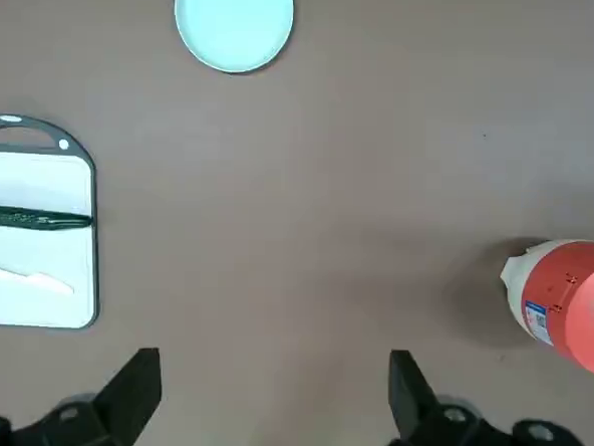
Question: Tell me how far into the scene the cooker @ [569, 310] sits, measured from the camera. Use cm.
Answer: around 49.6 cm

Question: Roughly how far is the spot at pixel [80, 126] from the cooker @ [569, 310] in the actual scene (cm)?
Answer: around 77.9 cm

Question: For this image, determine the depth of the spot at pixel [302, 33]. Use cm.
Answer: around 62.6 cm

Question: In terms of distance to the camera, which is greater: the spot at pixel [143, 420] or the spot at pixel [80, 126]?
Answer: the spot at pixel [80, 126]

